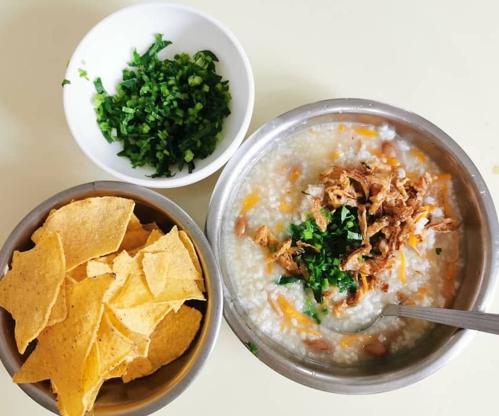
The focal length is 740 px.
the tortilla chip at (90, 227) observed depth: 443 mm
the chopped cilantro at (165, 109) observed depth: 480 mm
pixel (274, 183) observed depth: 495 mm
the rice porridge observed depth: 488 mm
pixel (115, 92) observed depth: 488 mm
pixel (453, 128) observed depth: 522 mm
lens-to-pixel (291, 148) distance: 500 mm
